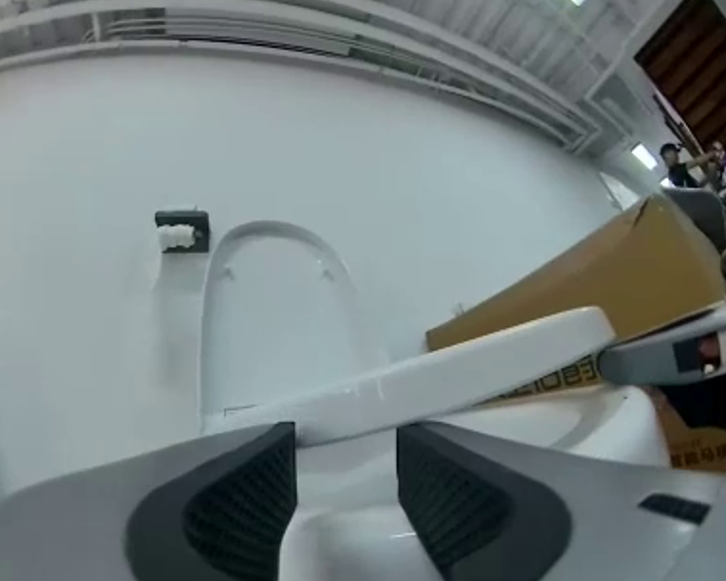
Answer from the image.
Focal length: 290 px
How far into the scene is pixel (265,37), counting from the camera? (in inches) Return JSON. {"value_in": 55.9}
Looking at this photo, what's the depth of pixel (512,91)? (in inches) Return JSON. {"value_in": 79.9}
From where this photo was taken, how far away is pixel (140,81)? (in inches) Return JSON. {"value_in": 42.9}
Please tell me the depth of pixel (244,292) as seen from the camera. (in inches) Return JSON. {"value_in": 25.3}
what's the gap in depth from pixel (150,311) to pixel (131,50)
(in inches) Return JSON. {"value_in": 17.1}
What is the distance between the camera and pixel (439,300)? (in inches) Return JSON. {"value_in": 45.7}
